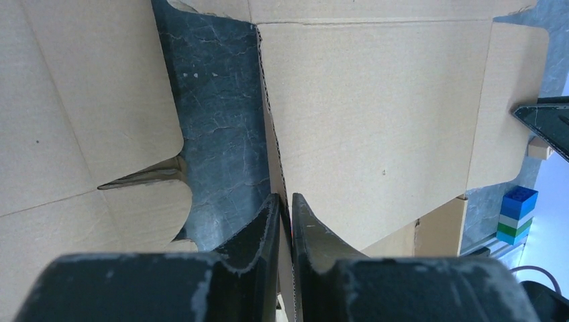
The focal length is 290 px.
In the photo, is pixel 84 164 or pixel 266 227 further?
pixel 84 164

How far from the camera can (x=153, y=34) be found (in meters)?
0.159

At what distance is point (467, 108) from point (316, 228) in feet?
0.820

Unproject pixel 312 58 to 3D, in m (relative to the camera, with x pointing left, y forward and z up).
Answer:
(-0.014, 0.175, 0.062)

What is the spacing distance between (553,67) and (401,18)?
499mm

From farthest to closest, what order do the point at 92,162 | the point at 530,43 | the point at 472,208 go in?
the point at 472,208 > the point at 530,43 > the point at 92,162

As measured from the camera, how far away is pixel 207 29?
0.199 metres

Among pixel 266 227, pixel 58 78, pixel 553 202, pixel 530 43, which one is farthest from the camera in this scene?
pixel 553 202

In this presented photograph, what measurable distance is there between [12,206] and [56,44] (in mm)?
93

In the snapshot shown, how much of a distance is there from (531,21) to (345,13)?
421 mm

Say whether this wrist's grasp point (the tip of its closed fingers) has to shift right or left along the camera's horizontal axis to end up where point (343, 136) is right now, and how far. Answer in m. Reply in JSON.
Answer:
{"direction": "right", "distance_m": 0.040}

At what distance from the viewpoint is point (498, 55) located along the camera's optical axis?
10.67 inches

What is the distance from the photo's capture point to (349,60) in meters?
0.189

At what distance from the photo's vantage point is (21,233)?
16.6 centimetres

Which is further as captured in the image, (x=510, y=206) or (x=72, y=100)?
(x=510, y=206)

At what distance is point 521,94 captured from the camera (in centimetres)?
30.2

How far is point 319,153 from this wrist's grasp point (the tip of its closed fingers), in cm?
5.7

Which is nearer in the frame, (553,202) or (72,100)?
(72,100)

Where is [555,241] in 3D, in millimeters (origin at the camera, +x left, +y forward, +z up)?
(-590, 637, -176)

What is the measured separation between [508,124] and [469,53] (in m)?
0.111

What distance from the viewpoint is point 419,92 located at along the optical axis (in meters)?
0.236

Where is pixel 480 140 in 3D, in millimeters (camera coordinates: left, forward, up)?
(-198, 297, 22)

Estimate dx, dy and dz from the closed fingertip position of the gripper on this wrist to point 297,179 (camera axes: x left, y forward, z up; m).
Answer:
(-0.007, 0.041, 0.007)

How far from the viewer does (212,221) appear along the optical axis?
9.50 inches

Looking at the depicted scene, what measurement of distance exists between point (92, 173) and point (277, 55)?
0.132 metres

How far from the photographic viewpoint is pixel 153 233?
197 millimetres

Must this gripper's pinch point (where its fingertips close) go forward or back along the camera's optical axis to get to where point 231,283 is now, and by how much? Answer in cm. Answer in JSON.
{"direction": "back", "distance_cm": 11.0}
